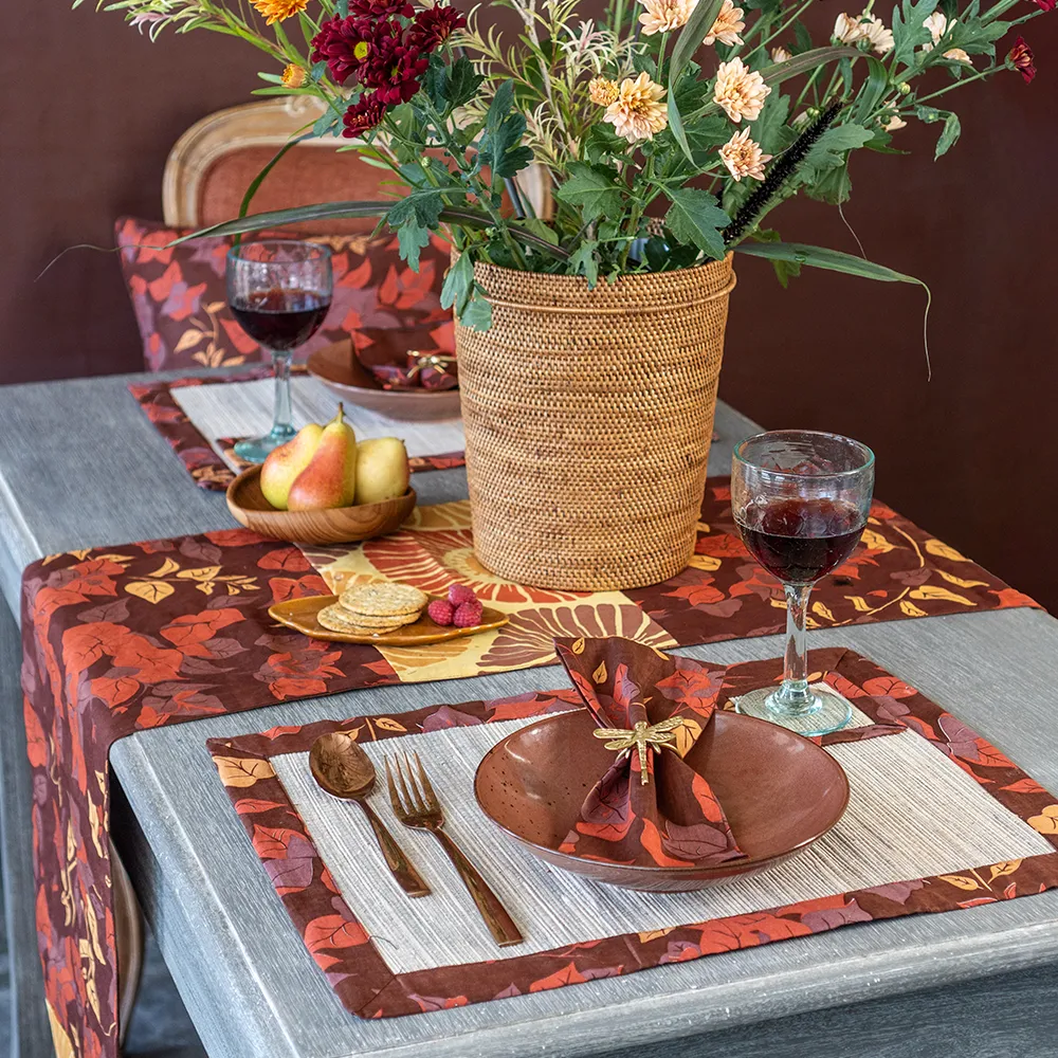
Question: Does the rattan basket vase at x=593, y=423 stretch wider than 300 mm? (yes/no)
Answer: no

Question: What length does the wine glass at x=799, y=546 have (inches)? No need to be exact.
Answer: 7 in

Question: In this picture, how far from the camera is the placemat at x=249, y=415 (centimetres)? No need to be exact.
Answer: 180 cm

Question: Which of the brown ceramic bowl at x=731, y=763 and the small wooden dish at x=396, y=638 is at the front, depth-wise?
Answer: the brown ceramic bowl

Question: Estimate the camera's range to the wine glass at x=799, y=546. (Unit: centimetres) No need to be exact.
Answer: 126 cm

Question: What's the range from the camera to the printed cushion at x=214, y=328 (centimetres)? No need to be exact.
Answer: 230 cm

